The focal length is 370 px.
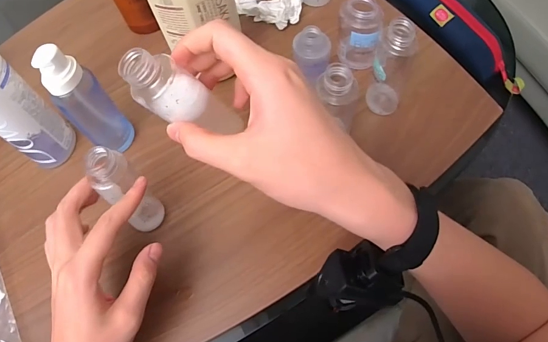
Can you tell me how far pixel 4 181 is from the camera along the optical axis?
1.294 ft

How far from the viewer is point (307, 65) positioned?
33.9 cm

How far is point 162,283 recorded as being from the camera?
334mm

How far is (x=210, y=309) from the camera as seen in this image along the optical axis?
32.3 cm

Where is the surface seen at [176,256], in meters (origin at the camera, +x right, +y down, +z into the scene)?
(-0.092, 0.084, 0.346)

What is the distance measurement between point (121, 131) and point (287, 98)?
230 millimetres

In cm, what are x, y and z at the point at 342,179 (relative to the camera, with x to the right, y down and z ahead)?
(4.2, 0.5, 22.2)

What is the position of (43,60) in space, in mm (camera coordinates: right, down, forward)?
(-186, -92, 255)

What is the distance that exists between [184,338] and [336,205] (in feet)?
0.65

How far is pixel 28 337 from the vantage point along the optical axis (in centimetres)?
30.8

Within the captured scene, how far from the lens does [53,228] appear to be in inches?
10.37

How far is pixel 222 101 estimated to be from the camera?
29.4 cm

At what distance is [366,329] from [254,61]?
51.3cm

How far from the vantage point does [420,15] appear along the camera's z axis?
1.463 feet

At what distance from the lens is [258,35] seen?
44.2 centimetres
